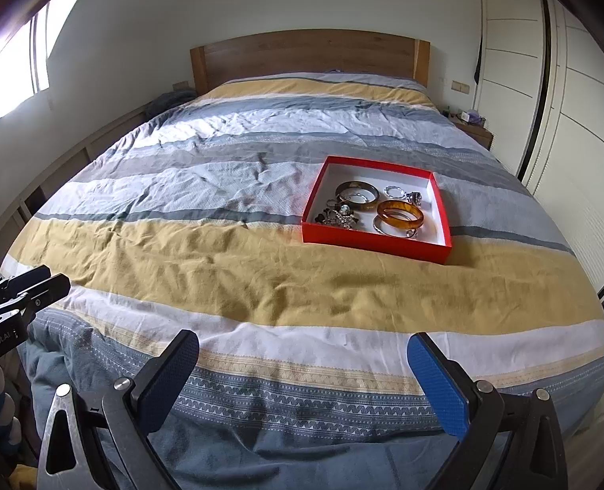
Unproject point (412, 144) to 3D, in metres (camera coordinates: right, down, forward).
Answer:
(0.320, -0.299, 0.624)

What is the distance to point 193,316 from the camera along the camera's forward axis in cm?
25.4

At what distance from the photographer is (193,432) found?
162 millimetres

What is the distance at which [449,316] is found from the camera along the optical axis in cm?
23.6

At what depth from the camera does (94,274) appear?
12.08 inches

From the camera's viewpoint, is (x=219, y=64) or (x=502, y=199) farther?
(x=219, y=64)

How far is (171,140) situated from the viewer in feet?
2.516

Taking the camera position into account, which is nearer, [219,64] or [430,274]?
[430,274]

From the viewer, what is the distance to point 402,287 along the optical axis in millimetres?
268

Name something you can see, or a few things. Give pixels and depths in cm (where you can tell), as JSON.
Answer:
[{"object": "wooden headboard", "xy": [309, 57], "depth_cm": 142.5}, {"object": "clear beaded ring", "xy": [394, 191]}, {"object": "white wardrobe", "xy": [568, 110]}, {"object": "dark brown bangle", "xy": [357, 196]}, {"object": "amber bangle", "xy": [400, 217]}, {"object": "thin silver bangle", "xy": [379, 228]}]

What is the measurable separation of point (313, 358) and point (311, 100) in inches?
46.95

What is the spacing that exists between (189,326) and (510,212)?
0.608 m

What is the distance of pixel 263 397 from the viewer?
0.188 meters

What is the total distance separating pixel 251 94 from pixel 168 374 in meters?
1.570

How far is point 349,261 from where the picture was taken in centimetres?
29.2

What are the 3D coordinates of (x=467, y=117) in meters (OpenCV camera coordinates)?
(1.246, -1.000, 1.366)

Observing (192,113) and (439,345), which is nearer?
(439,345)

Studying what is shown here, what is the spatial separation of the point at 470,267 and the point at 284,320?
26.2cm
